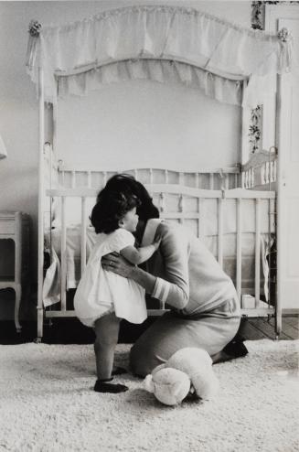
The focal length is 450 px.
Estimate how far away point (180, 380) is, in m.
1.47
